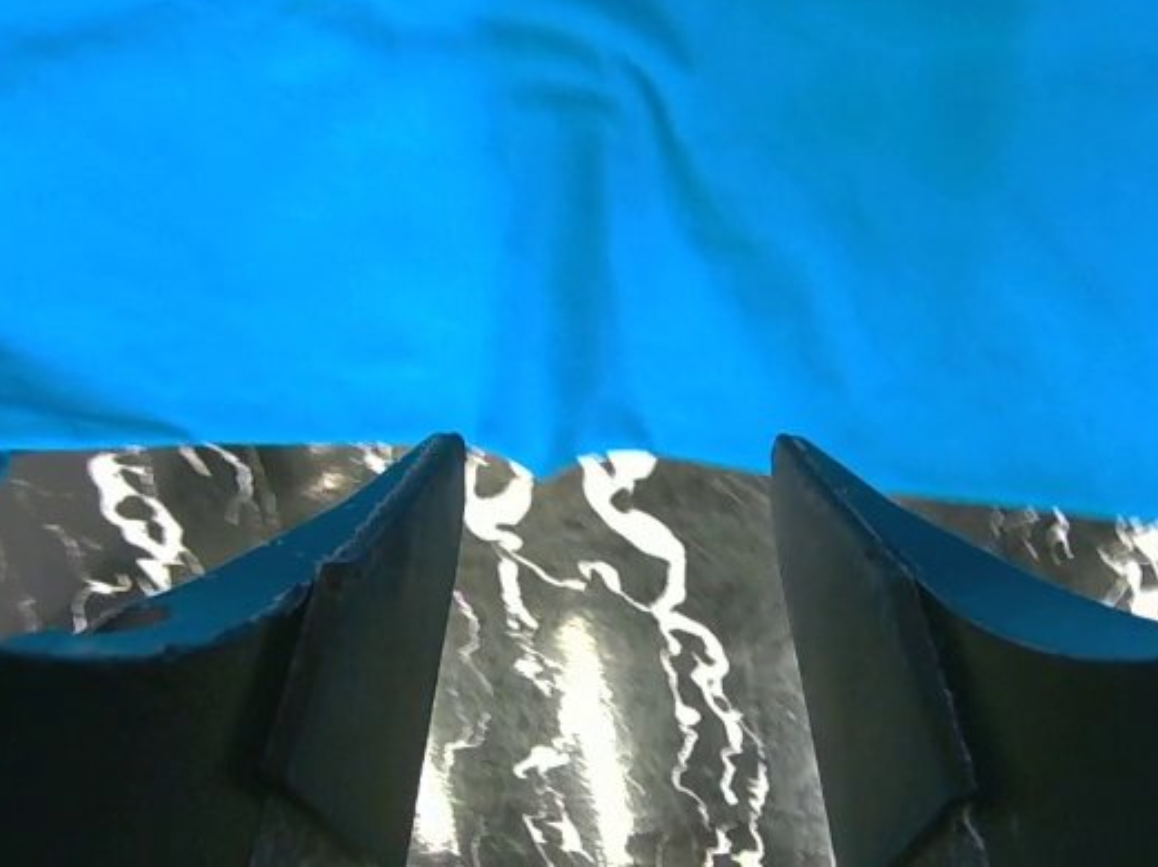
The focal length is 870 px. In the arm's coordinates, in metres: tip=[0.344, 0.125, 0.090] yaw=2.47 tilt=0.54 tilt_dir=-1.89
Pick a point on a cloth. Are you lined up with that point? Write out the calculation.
Cloth: pixel (554, 132)
Where the gripper would land: (678, 311)
Error right in the picture: about -0.030 m
Error up in the picture: about 0.044 m
Picture right, in the arm's axes = (cos(yaw), sin(yaw)) = (cos(2.47), sin(2.47)) = (-0.783, 0.622)
Picture up, in the arm's axes = (-sin(yaw), cos(yaw)) = (-0.622, -0.783)
Move = error right * picture right + error up * picture up = -0.030 * (-0.783, 0.622) + 0.044 * (-0.622, -0.783) = (-0.004, -0.053) m
Target = tip + move = (0.344, 0.125) + (-0.004, -0.053) = (0.340, 0.072) m
Length of the move = sqrt((-0.004)^2 + (-0.053)^2) = 0.053 m
Lined up (within 0.02 m)? 0.053 >= 0.02, so no
